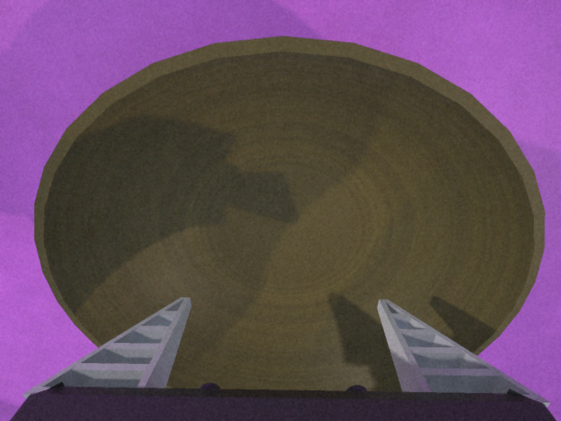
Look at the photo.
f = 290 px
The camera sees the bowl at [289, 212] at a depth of 144 mm.
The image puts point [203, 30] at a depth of 106 mm.
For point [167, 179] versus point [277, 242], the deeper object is point [277, 242].
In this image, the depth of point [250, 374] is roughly 167 mm.
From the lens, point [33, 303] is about 194 mm away.
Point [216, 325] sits 169 mm from the camera.
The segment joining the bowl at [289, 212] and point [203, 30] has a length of 83 mm.
